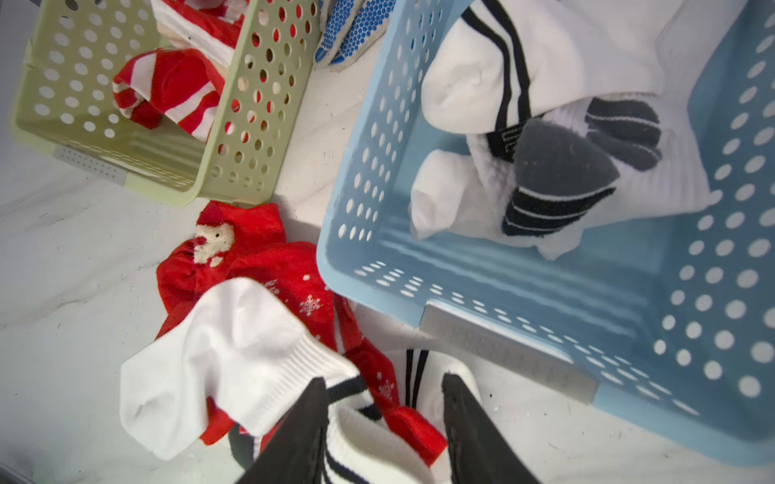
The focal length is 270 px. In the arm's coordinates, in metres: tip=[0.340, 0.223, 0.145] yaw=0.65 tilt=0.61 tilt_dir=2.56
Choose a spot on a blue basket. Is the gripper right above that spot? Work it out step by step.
Blue basket: pixel (378, 167)
Going straight down, the gripper lands at: (420, 322)
Error right in the image ≈ -0.023 m
Error up in the image ≈ 0.103 m
Image right, in the arm's axes = (cos(yaw), sin(yaw)) = (cos(0.65), sin(0.65)) = (0.796, 0.605)
Image up, in the arm's axes = (-sin(yaw), cos(yaw)) = (-0.605, 0.796)
Move = error right * image right + error up * image up = -0.023 * (0.796, 0.605) + 0.103 * (-0.605, 0.796) = (-0.081, 0.068) m
New position = tip + move = (0.340, 0.223) + (-0.081, 0.068) = (0.259, 0.291) m
Length of the move = sqrt((-0.081)^2 + 0.068^2) = 0.106 m
Lined up (within 0.02 m)? 0.106 >= 0.02, so no
